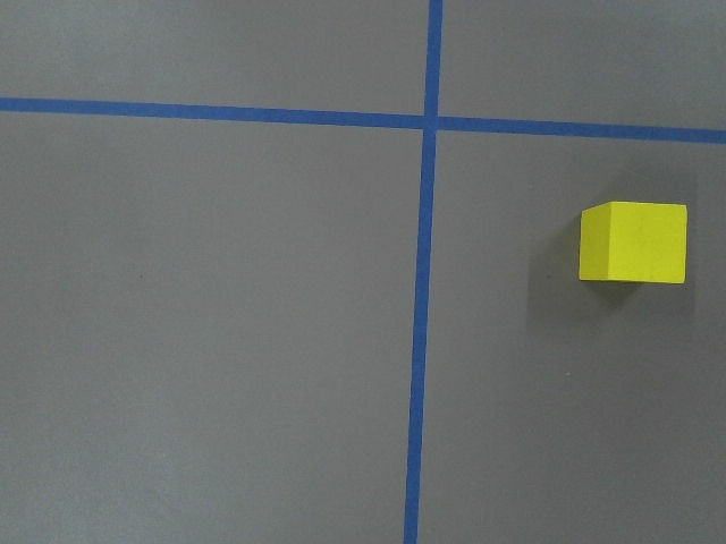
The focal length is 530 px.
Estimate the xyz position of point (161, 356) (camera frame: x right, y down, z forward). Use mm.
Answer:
(-147, 60, 385)

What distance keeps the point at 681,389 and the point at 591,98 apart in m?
0.223

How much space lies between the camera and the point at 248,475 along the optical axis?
0.385m

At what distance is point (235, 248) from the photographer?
1.262ft

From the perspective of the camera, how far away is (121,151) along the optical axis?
38.4 centimetres

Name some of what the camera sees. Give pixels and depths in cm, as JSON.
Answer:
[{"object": "yellow block", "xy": [633, 240], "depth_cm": 33.4}]

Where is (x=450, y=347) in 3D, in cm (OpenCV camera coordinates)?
(6.4, 5.3, 38.5)

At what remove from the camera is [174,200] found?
0.385 meters

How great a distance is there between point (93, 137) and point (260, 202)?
0.428ft

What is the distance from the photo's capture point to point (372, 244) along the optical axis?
1.261 ft

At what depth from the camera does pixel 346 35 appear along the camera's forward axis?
0.384 meters

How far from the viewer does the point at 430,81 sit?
0.384 meters

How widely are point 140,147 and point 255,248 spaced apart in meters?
0.112

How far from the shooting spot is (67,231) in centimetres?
38.4

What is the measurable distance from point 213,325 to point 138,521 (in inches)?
6.07
